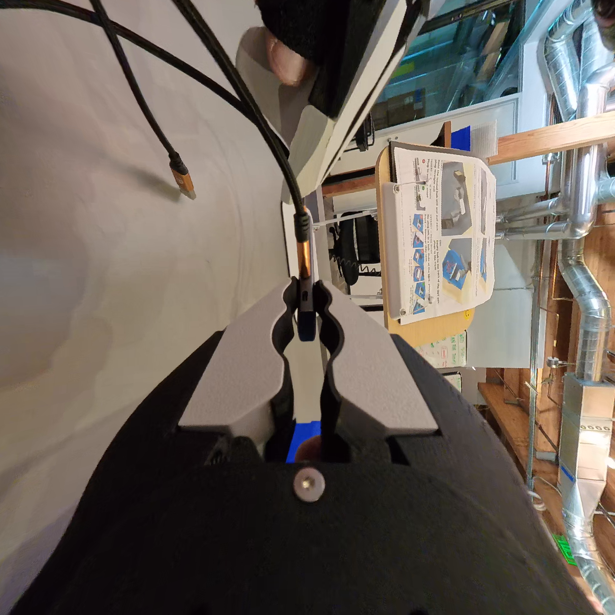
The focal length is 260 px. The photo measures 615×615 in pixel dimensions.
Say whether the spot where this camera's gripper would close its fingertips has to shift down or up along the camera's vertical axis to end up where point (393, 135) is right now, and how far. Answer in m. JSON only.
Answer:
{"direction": "up", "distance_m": 2.422}

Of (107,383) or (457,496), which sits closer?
(457,496)

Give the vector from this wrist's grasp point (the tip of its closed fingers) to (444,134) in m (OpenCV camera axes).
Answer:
(0.761, -0.950, 1.286)

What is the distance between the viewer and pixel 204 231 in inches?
9.59

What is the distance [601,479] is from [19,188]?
15.742 feet

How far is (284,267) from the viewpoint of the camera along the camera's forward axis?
42.0cm

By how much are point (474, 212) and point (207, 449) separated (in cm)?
58.9

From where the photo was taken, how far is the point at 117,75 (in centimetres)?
17.1

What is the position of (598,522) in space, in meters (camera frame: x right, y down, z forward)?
(3.788, 2.801, 3.355)

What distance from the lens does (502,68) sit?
11.673 ft

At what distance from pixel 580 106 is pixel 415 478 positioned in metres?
3.680

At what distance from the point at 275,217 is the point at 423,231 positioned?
0.254 metres

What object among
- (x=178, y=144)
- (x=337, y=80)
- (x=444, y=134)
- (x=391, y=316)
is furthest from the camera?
(x=444, y=134)

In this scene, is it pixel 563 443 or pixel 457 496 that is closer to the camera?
pixel 457 496

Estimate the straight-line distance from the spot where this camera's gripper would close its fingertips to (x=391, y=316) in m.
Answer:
0.311

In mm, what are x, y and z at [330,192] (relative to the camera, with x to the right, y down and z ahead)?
(243, -1217, 2735)

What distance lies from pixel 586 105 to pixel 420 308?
326.3 cm

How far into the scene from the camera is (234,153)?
0.300 m

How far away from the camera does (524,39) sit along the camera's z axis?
2.964 metres

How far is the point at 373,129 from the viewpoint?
225.0 cm

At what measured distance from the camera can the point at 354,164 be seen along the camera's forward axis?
3865 mm

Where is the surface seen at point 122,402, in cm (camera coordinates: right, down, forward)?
(-11.6, 5.9, 16.2)

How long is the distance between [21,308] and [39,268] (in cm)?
2.1

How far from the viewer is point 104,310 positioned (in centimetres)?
15.5

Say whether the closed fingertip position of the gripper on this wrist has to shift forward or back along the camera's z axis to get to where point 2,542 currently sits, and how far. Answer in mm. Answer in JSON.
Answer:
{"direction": "back", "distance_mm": 42}

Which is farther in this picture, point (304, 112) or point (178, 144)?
point (178, 144)

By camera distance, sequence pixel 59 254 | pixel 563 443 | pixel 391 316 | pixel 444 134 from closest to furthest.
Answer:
1. pixel 59 254
2. pixel 391 316
3. pixel 444 134
4. pixel 563 443
